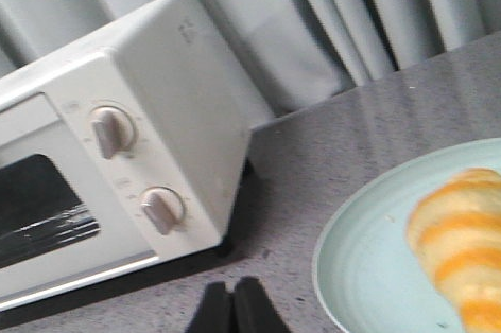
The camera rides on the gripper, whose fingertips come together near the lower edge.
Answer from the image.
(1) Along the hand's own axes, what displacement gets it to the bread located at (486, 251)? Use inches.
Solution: 5.2 to the right, 2.4 down and 5.6 forward
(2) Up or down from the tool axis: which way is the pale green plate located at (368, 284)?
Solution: down
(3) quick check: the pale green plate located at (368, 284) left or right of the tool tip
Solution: right
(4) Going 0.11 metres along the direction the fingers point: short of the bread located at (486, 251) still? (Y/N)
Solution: Y
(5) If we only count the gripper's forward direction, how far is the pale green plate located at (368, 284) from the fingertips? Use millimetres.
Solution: 199
